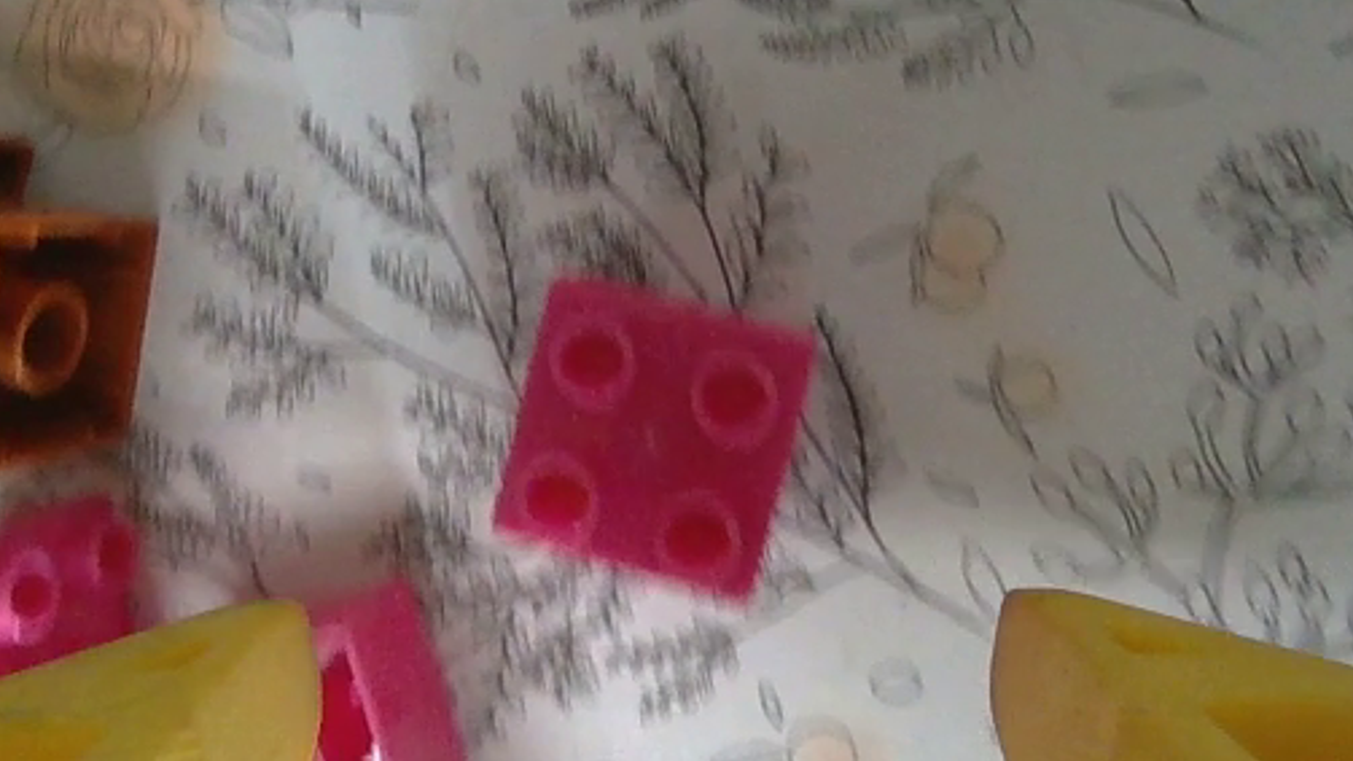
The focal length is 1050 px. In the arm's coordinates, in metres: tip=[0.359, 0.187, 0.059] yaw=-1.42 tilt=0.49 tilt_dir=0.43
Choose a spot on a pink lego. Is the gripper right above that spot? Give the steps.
Pink lego: pixel (663, 404)
Spot straight below the gripper: (682, 579)
Error right in the image ≈ -0.002 m
Error up in the image ≈ 0.020 m
Image right, in the arm's axes = (cos(yaw), sin(yaw)) = (cos(-1.42), sin(-1.42)) = (0.150, -0.989)
Image up, in the arm's axes = (-sin(yaw), cos(yaw)) = (0.989, 0.150)
Move = error right * image right + error up * image up = -0.002 * (0.150, -0.989) + 0.020 * (0.989, 0.150) = (0.019, 0.005) m
Target = tip + move = (0.359, 0.187) + (0.019, 0.005) = (0.378, 0.192) m
Distance to move = sqrt(0.019^2 + 0.005^2) = 0.01965 m
Lined up (within 0.02 m)? 0.01965 < 0.02, so yes
